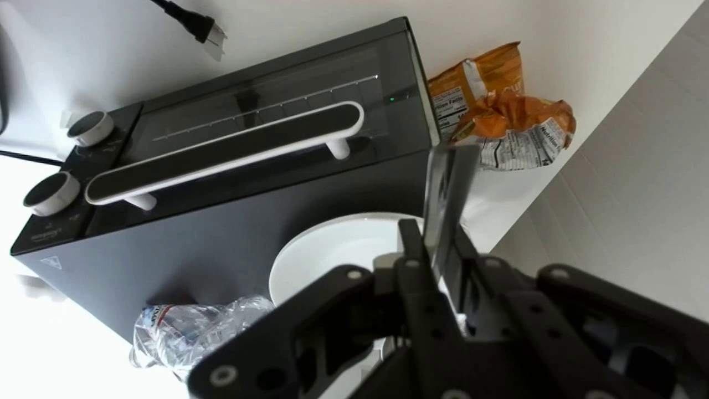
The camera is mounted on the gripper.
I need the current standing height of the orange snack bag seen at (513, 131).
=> About 3.8 inches.
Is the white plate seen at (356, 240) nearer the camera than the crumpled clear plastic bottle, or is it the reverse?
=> The white plate.
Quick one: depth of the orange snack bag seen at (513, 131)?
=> About 16.1 inches.
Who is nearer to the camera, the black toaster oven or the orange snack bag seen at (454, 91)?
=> The black toaster oven.
